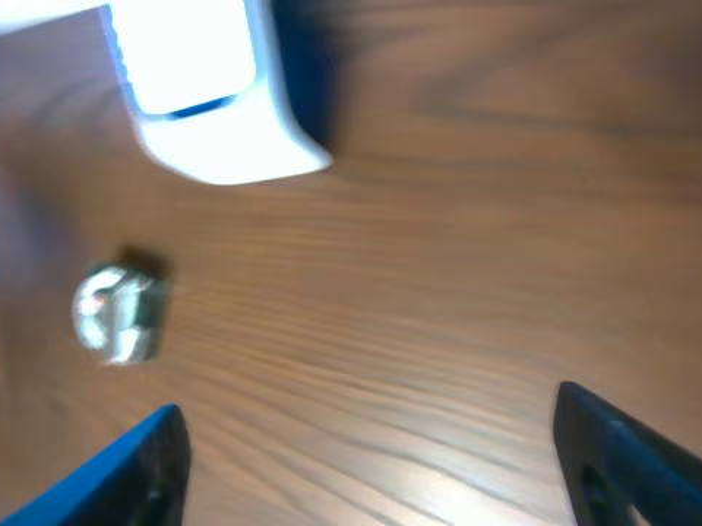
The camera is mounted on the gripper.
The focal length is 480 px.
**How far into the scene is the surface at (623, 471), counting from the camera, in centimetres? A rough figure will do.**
7cm

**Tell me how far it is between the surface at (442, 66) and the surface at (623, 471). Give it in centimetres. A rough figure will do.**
23cm

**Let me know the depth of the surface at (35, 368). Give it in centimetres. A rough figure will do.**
43cm

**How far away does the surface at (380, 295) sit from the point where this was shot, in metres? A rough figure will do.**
0.26m

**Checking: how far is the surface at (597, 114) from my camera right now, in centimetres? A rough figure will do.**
21cm

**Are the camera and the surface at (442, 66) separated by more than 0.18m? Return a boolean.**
true

